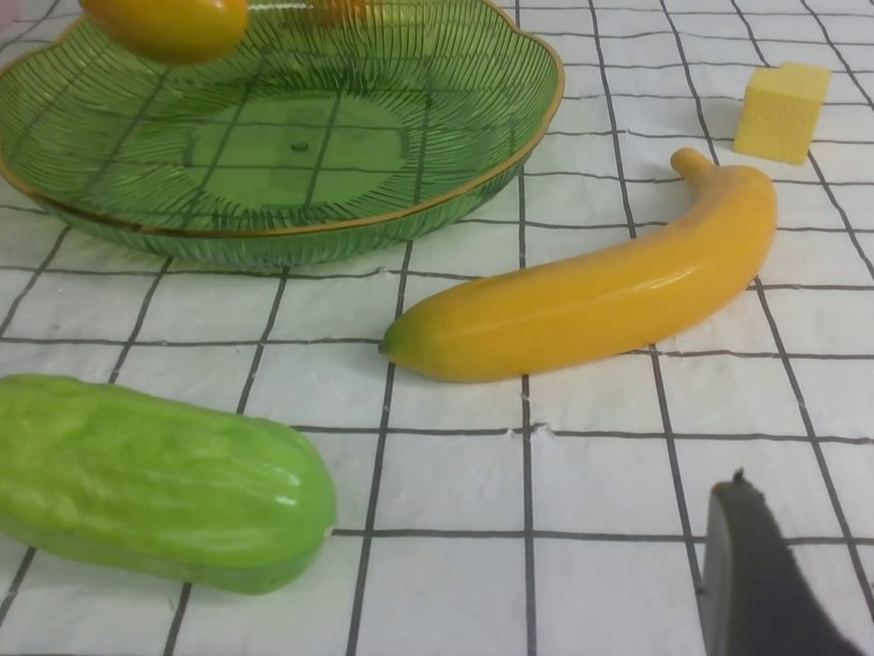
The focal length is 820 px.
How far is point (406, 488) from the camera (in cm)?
26.5
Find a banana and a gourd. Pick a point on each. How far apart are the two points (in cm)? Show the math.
Banana: at (595, 292), depth ≈ 28.9 cm
Gourd: at (131, 478), depth ≈ 21.0 cm
Difference in the image plane ≈ 13.7 cm
Depth difference = 28.9 - 21.0 = 7.9 cm
Distance = sqrt(difference in the image plane^2 + depth difference^2) = sqrt(13.7^2 + 7.9^2) = 15.8 cm
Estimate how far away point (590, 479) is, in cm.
26.9
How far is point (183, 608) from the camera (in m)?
0.23
